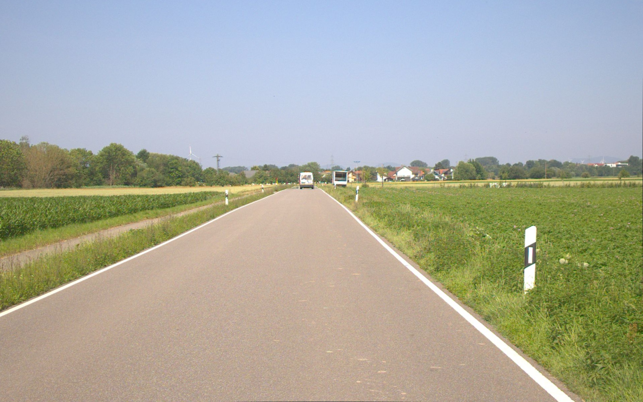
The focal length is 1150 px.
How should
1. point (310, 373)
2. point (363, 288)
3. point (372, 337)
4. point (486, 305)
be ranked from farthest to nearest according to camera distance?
point (363, 288) > point (486, 305) > point (372, 337) > point (310, 373)

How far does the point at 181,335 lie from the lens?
37.1 ft

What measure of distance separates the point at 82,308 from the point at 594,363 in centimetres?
759

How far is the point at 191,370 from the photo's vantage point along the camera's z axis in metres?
9.10

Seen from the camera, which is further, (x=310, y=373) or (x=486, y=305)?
(x=486, y=305)

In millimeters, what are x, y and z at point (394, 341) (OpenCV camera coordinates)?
(715, 1361, 10876)

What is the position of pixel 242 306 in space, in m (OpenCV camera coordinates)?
(-0.92, 1.30, 13.72)

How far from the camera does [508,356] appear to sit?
397 inches

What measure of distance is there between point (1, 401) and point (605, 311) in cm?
567

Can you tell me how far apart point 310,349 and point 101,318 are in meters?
3.65

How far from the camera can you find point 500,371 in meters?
9.28

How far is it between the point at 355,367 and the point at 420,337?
1944 millimetres

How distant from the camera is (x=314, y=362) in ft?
31.6

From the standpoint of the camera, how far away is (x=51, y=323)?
12.8m

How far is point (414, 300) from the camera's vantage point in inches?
577

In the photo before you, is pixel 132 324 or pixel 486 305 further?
pixel 486 305

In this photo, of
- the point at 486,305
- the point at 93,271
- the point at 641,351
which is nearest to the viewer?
the point at 641,351

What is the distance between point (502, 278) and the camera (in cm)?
1475

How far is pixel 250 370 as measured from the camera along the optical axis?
914 centimetres

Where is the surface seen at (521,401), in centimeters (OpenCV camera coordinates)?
(140, 141, 795)

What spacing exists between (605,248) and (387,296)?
26.9 feet

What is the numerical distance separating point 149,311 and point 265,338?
10.4ft
